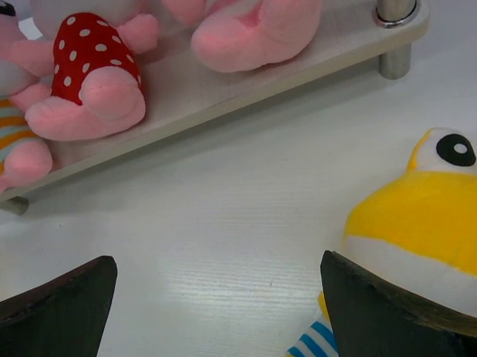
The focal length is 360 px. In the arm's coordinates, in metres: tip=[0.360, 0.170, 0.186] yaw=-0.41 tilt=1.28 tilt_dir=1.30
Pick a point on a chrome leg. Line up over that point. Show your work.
Chrome leg: at (395, 11)
Where the gripper would land: (307, 307)
Offset right in the image ≈ 0.098 m
Offset up in the image ≈ 0.186 m
Image right, in the arm's axes = (cos(yaw), sin(yaw)) = (cos(-0.41), sin(-0.41)) = (0.917, -0.399)
Image up, in the arm's axes = (-sin(yaw), cos(yaw)) = (0.399, 0.917)
Move = offset right × image right + offset up × image up = 0.098 × (0.917, -0.399) + 0.186 × (0.399, 0.917) = (0.164, 0.131) m
Goal = tip + move = (0.360, 0.170) + (0.164, 0.131) = (0.524, 0.301) m
Distance to move = √(0.164² + 0.131²) = 0.210 m
Lined up before the move (within 0.02 m)? 0.210 ≥ 0.02, so no
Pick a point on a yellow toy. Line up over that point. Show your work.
Yellow toy: at (434, 232)
Where the gripper would land: (307, 307)
Offset right in the image ≈ 0.089 m
Offset up in the image ≈ 0.023 m
Image right, in the arm's axes = (cos(yaw), sin(yaw)) = (cos(-0.41), sin(-0.41)) = (0.917, -0.399)
Image up, in the arm's axes = (-sin(yaw), cos(yaw)) = (0.399, 0.917)
Move = offset right × image right + offset up × image up = 0.089 × (0.917, -0.399) + 0.023 × (0.399, 0.917) = (0.091, -0.014) m
Goal = tip + move = (0.360, 0.170) + (0.091, -0.014) = (0.451, 0.156) m
Distance to move = √(0.091² + (-0.014)²) = 0.092 m
Lined up before the move (within 0.02 m)? 0.092 ≥ 0.02, so no
